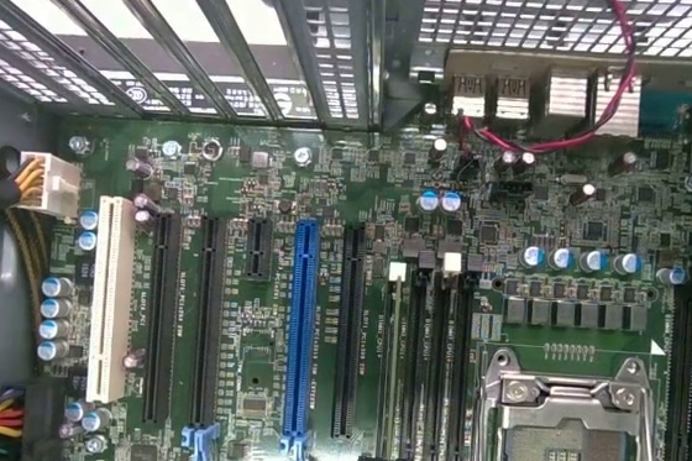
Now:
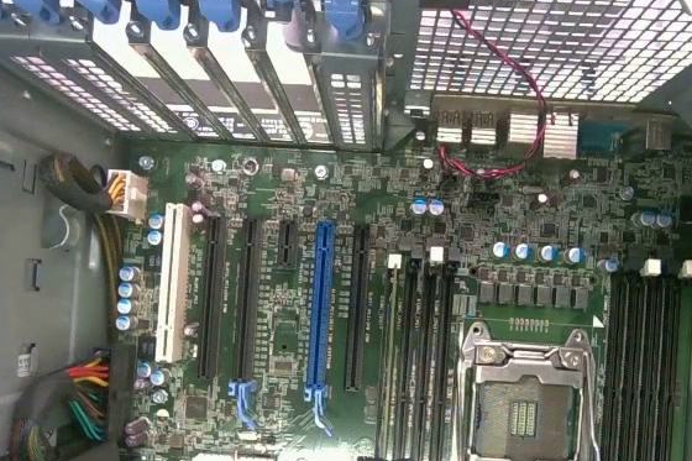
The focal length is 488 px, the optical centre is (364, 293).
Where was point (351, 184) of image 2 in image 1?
[341, 172]
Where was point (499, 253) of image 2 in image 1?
[533, 261]
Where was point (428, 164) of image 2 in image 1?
[440, 146]
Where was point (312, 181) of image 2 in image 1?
[290, 167]
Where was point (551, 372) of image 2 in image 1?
[599, 414]
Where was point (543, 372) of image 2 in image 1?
[588, 414]
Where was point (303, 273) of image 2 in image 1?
[279, 286]
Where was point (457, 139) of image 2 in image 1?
[479, 112]
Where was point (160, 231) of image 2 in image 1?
[94, 233]
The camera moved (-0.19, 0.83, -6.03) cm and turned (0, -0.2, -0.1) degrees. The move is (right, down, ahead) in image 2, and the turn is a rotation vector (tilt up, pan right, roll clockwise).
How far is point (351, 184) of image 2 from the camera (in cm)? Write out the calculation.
In image 1: (341, 172)
Lens distortion: small
With the camera's turn undone = (341, 172) rotated by (0, 0.2, 0.1) degrees = (343, 172)
Disparity in y = 172 − 184 = -12 px
Pixels from centre = 172 − 293 = -121 px
Depth = (focal length × move down − pixels from centre × move ahead) ÷ disparity = (488 × 0.83 − (-121) × (-6.03)) ÷ (-12) = (405.04 − 729.63) ÷ (-12) = -324.59 ÷ (-12) = 27.0 cm
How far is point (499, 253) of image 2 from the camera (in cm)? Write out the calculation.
In image 1: (533, 261)
Lens distortion: small
With the camera's turn undone = (533, 261) rotated by (0, 0.2, 0.1) degrees = (535, 261)
Disparity in x = 535 − 499 = 36 px
Pixels from centre = 535 − 364 = 171 px
Depth = (focal length × move right − pixels from centre × move ahead) ÷ disparity = (488 × (-0.19) − 171 × (-6.03)) ÷ 36 = (-92.72 − (-1031.13)) ÷ 36 = 938.41 ÷ 36 = 26.1 cm
